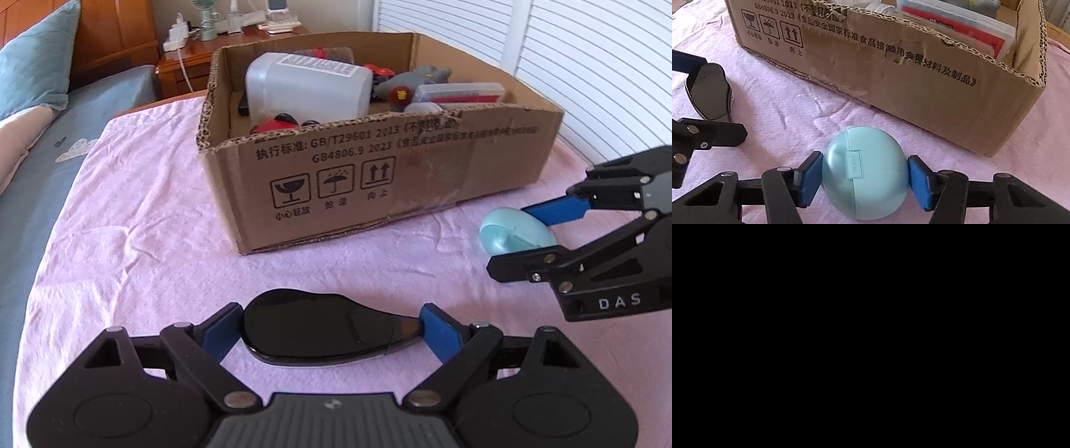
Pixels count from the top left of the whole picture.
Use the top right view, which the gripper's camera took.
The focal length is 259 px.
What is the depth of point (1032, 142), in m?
0.179
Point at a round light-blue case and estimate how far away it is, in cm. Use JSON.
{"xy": [864, 173], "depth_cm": 11.8}
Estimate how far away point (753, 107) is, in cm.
19.0
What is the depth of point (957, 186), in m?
0.081
